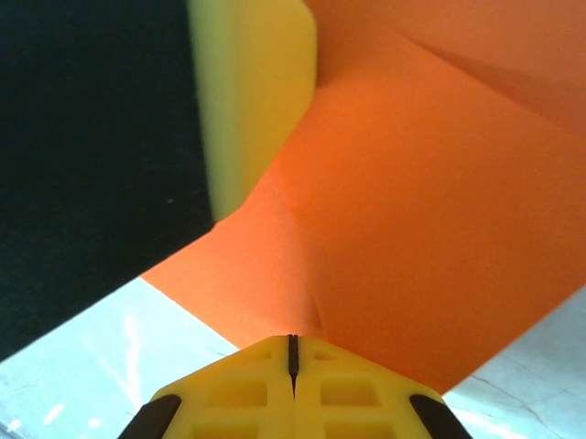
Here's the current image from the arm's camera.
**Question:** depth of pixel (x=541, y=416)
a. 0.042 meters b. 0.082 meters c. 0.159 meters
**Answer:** b

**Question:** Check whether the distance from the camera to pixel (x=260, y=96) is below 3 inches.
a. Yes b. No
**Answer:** a

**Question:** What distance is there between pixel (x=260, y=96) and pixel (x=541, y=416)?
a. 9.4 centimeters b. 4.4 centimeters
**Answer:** a

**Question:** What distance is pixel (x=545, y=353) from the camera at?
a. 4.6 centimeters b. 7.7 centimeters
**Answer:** b

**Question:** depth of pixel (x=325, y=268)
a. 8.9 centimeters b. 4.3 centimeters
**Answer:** a

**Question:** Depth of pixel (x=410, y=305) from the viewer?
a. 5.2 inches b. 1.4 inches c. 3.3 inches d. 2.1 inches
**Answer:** c

